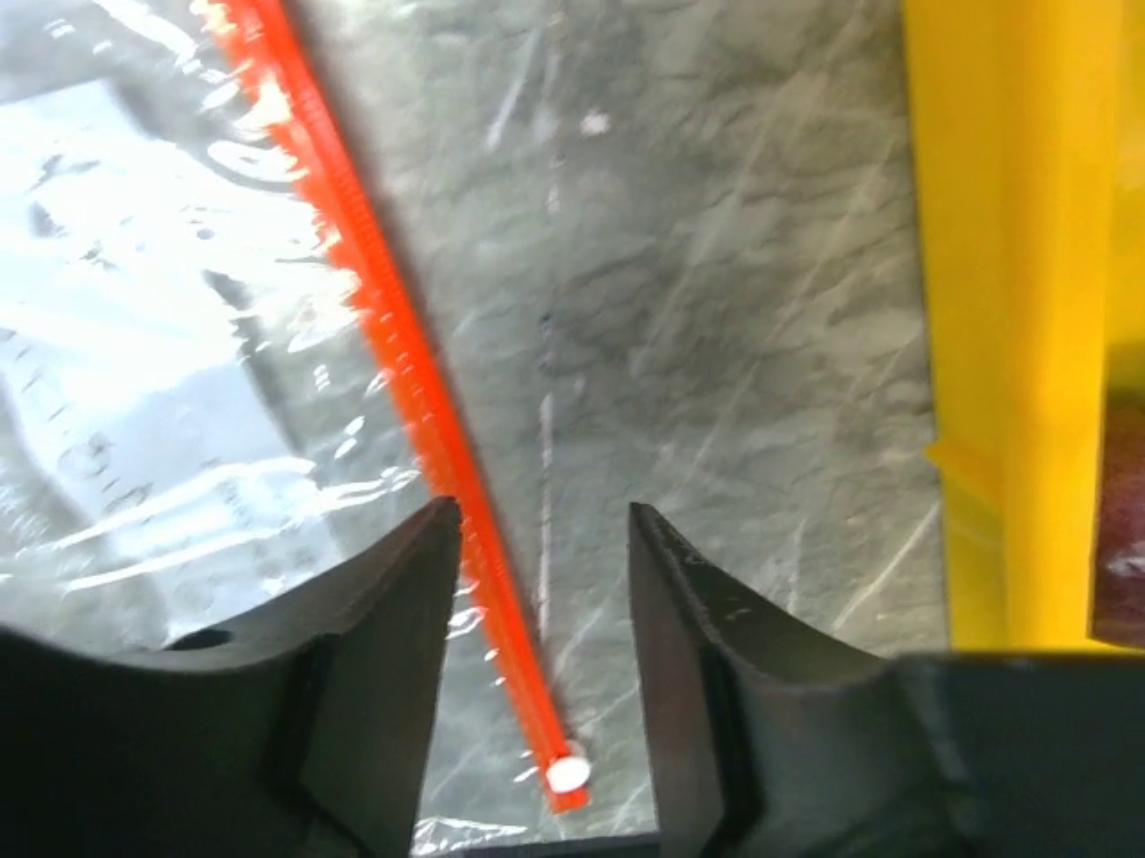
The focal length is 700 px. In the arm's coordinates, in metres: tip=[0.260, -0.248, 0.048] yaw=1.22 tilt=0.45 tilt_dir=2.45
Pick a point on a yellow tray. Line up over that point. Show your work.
Yellow tray: at (1027, 88)
Spot straight below the gripper: (525, 437)
Offset right in the image ≈ 0.067 m
Offset up in the image ≈ 0.083 m
Image right, in the arm's axes = (cos(yaw), sin(yaw)) = (cos(1.22), sin(1.22)) = (0.344, 0.939)
Image up, in the arm's axes = (-sin(yaw), cos(yaw)) = (-0.939, 0.344)
Move = offset right × image right + offset up × image up = 0.067 × (0.344, 0.939) + 0.083 × (-0.939, 0.344) = (-0.055, 0.091) m
Goal = tip + move = (0.260, -0.248) + (-0.055, 0.091) = (0.205, -0.157) m
Distance to move = √((-0.055)² + 0.091²) = 0.106 m
Lined up before moving (within 0.02 m)? 0.106 ≥ 0.02, so no
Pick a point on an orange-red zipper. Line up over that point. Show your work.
Orange-red zipper: at (256, 36)
Spot straight below the gripper: (525, 437)
Offset right in the image ≈ -0.050 m
Offset up in the image ≈ 0.093 m
Image right, in the arm's axes = (cos(yaw), sin(yaw)) = (cos(1.22), sin(1.22)) = (0.344, 0.939)
Image up, in the arm's axes = (-sin(yaw), cos(yaw)) = (-0.939, 0.344)
Move = offset right × image right + offset up × image up = -0.050 × (0.344, 0.939) + 0.093 × (-0.939, 0.344) = (-0.105, -0.015) m
Goal = tip + move = (0.260, -0.248) + (-0.105, -0.015) = (0.155, -0.263) m
Distance to move = √((-0.105)² + (-0.015)²) = 0.106 m
Lined up before moving (within 0.02 m)? 0.106 ≥ 0.02, so no
